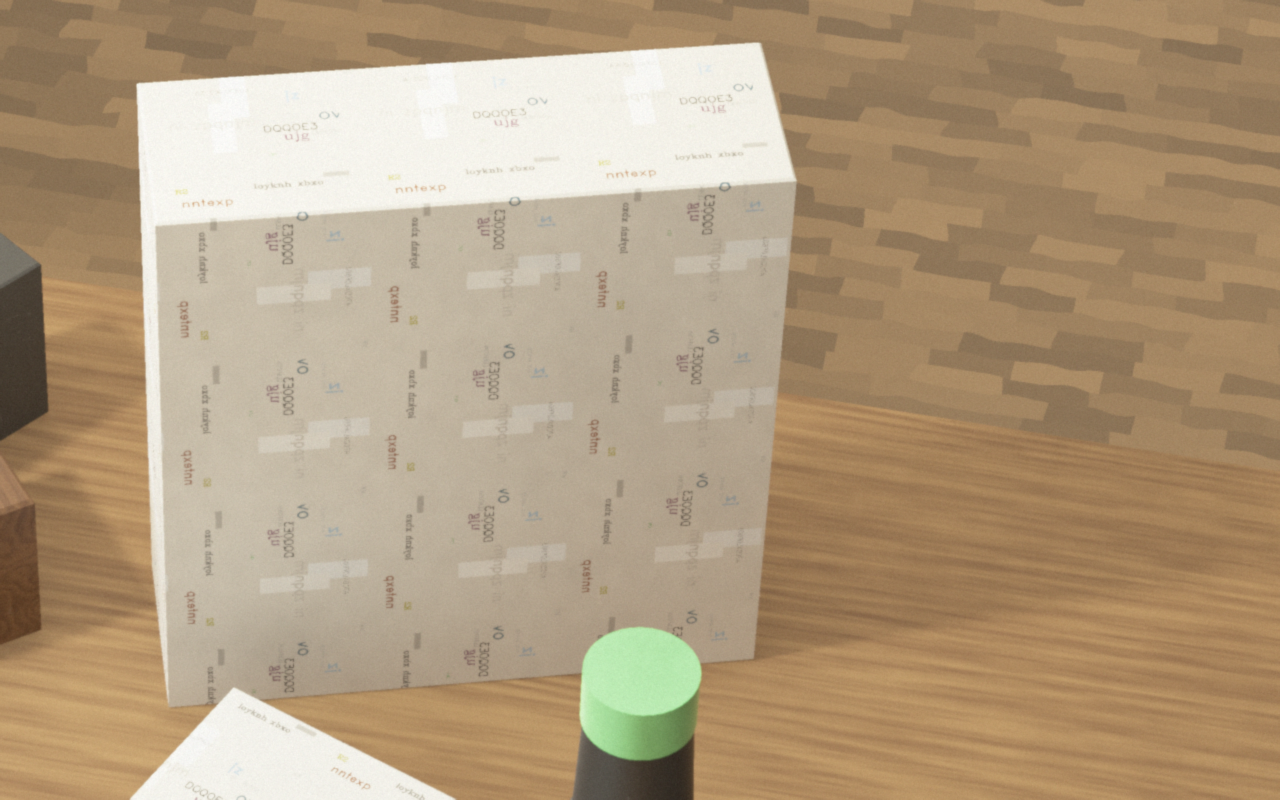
Distance of the box near (x=459, y=365) from the lens?
Answer:
151 cm.
Distance of point (x=330, y=560) from the lens?
Answer:
156 cm.
Distance of point (x=766, y=390) from the lens?
Answer:
153 cm.
Distance of point (x=612, y=791) from the lens?
Answer:
131 cm.
